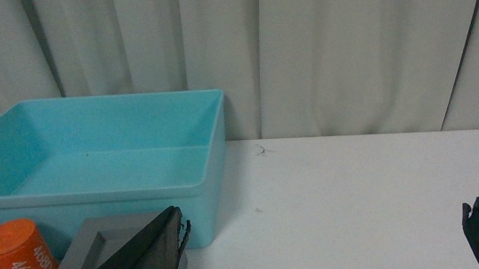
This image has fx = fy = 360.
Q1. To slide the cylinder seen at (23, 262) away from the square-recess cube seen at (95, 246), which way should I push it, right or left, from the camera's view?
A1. Left.

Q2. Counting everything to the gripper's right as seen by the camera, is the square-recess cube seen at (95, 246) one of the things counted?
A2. No.

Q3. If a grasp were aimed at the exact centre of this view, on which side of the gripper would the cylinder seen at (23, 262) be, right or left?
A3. Left.

